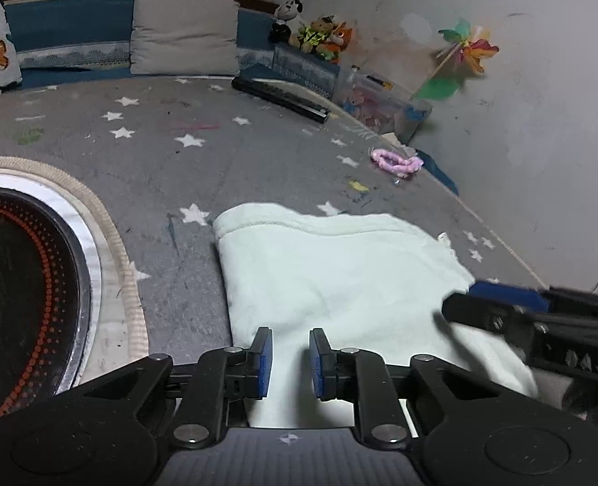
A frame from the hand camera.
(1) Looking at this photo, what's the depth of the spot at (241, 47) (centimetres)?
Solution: Roughly 175 cm from the viewpoint.
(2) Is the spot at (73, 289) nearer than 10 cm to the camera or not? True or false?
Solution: false
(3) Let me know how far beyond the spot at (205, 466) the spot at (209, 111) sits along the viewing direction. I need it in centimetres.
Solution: Looks like 35 cm.
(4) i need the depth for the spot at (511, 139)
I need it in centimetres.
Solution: Looks like 124 cm.
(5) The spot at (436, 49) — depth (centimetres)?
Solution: Its depth is about 136 cm.
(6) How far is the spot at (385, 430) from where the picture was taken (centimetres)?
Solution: About 6 cm.
